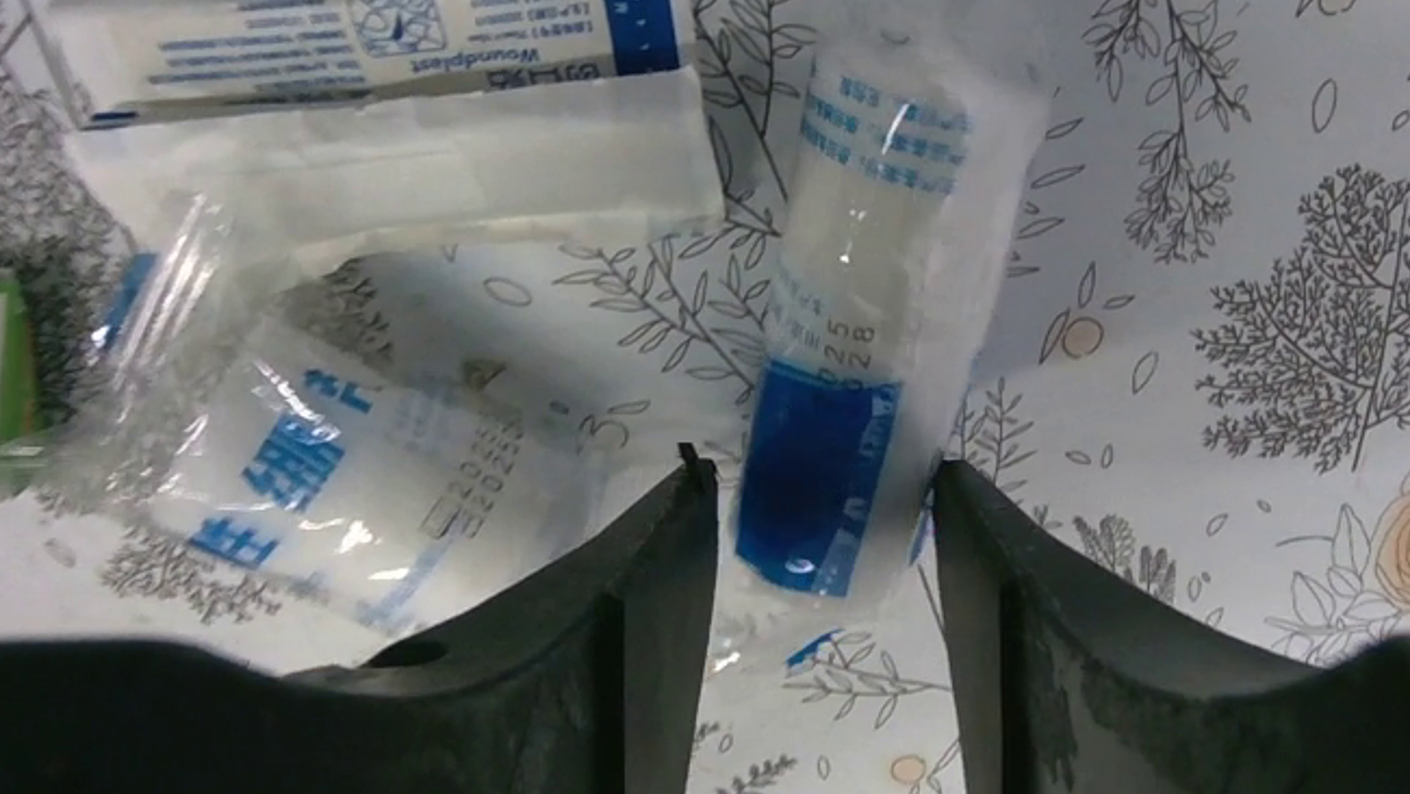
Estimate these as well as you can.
Can I get the width of the blue label at (823, 426)? No need to be exact.
Answer: 2 centimeters
What is the distance between the camera and the blue label at (823, 426)? No need to be exact.
Answer: 14 centimeters
